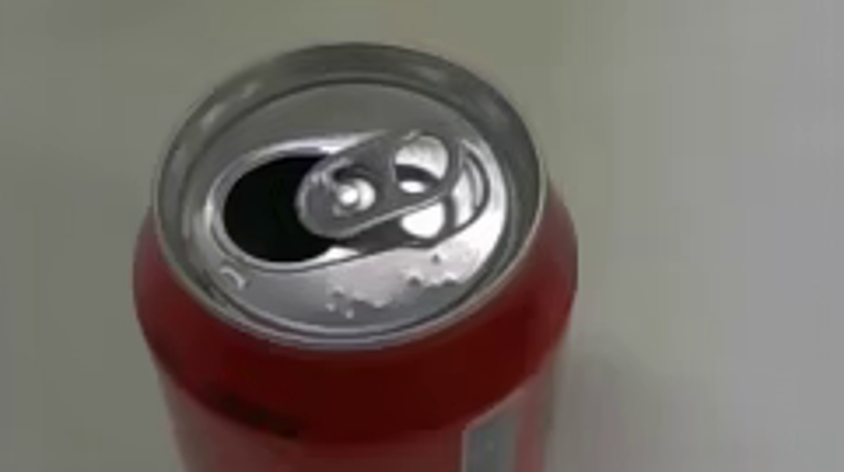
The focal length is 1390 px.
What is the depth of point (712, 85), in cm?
35.1
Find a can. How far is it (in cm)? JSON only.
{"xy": [355, 403], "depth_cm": 18.2}
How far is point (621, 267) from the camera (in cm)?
32.7
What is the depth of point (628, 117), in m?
0.350
